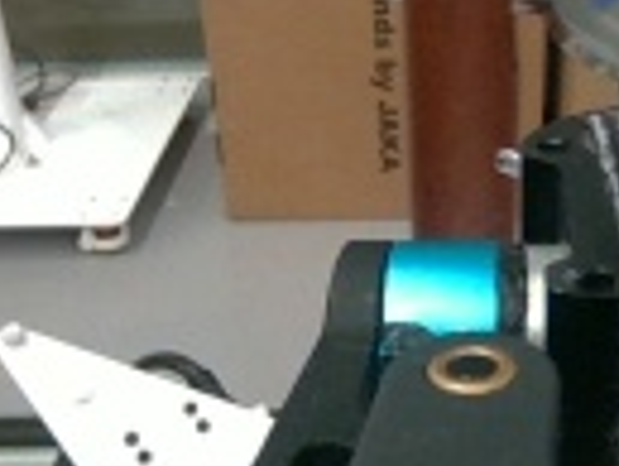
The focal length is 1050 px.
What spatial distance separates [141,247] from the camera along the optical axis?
206.4 cm

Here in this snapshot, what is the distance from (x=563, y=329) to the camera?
8.1cm

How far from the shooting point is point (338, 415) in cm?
7.9

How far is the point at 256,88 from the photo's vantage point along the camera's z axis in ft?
6.482

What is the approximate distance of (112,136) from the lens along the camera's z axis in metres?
2.335

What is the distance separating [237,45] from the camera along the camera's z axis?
193.5cm

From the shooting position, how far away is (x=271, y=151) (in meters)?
2.038

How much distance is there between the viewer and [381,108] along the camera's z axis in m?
1.962

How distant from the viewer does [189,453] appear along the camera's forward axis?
0.354 metres
